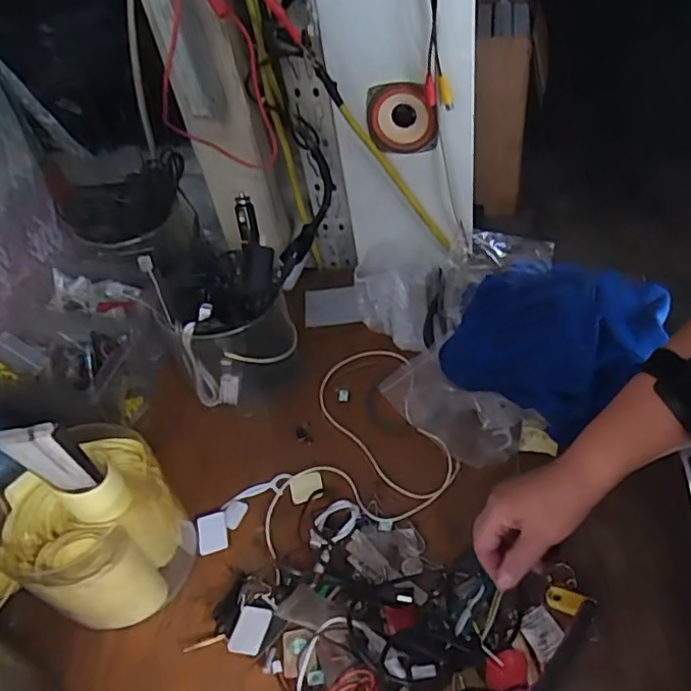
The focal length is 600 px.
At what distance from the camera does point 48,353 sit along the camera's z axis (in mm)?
663

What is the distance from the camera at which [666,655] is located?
433mm

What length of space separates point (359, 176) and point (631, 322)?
13.41 inches

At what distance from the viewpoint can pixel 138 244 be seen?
699 mm

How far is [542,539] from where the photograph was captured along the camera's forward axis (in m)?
0.41

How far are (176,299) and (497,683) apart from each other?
1.489ft

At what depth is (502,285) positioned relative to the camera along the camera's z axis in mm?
669

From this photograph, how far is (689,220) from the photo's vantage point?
1.84 metres

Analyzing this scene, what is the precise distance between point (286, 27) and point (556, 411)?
0.45m

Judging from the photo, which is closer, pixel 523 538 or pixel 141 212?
pixel 523 538

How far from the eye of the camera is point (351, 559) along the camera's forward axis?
20.49 inches

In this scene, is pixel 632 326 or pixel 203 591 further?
pixel 632 326

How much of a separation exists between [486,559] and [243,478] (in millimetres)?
262

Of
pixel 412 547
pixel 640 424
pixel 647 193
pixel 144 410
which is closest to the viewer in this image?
pixel 640 424

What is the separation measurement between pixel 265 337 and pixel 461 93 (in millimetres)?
324

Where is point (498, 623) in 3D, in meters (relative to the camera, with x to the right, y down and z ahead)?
(0.123, 0.223, 0.457)

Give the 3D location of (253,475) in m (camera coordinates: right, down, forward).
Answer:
(-0.089, 0.130, 0.601)

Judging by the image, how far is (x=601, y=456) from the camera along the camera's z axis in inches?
15.70

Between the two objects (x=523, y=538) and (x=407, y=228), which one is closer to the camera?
(x=523, y=538)

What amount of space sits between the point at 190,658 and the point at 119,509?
133mm

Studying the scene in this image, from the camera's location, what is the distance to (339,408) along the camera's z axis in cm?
64.2

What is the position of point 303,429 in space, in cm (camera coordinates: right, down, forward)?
(-4.3, 8.9, 63.3)

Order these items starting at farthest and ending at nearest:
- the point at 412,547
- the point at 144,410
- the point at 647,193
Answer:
the point at 647,193 → the point at 144,410 → the point at 412,547
